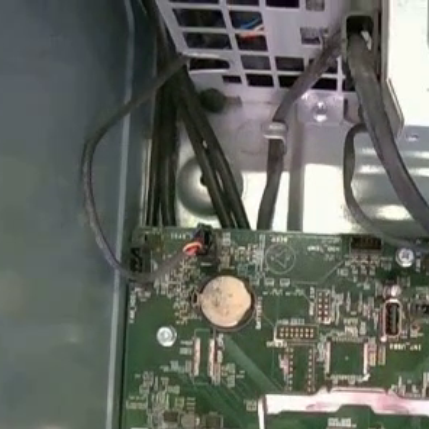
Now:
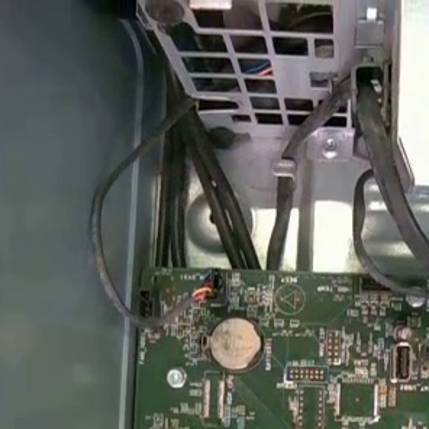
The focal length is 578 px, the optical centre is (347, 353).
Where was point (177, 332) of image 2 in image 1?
[167, 291]
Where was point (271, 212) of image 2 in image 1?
[262, 175]
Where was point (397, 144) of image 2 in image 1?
[387, 86]
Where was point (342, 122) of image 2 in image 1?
[333, 84]
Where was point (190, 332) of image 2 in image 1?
[180, 291]
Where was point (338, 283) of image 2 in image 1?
[328, 243]
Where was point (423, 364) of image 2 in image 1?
[413, 323]
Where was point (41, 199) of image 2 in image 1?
[32, 136]
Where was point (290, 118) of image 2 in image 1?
[281, 79]
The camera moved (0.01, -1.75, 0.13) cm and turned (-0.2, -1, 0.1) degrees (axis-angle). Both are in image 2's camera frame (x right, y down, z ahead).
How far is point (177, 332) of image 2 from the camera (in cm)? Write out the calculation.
Match in image 1: (167, 291)
Lens distortion: small
Corrected for the turn = (167, 291) rotated by (0.2, 1, -0.1) degrees = (178, 290)
Shift in y = 290 - 332 = -42 px
Pixels from centre = 290 - 353 = -63 px
Depth = (focal length * move down - pixels from centre * move ahead) / shift = (578 * (-1.75) - (-63) * 0.13) / (-42) = (-1011.5 - (-8.19)) / (-42) = -1003.31 / (-42) = 23.9 cm
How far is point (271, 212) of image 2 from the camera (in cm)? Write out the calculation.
Match in image 1: (262, 175)
Lens distortion: small
Corrected for the turn = (262, 175) rotated by (0.2, 1, -0.1) degrees = (272, 173)
Shift in y = 173 - 212 = -39 px
Pixels from centre = 173 - 353 = -180 px
Depth = (focal length * move down - pixels from centre * move ahead) / shift = (578 * (-1.75) - (-180) * 0.13) / (-39) = (-1011.5 - (-23.4)) / (-39) = -988.1 / (-39) = 25.3 cm
